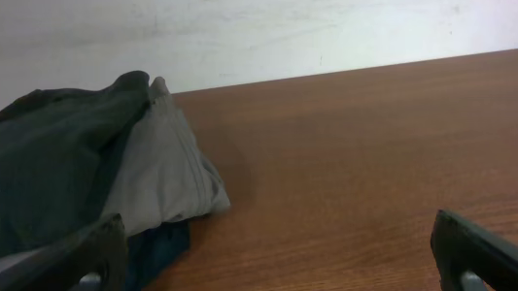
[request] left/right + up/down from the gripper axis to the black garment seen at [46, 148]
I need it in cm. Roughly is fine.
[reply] 18 left and 5 down
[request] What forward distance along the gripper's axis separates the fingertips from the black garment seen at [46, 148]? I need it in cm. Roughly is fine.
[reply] 13
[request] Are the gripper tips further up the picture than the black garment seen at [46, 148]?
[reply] no
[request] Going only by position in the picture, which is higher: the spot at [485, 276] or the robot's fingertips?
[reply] the robot's fingertips
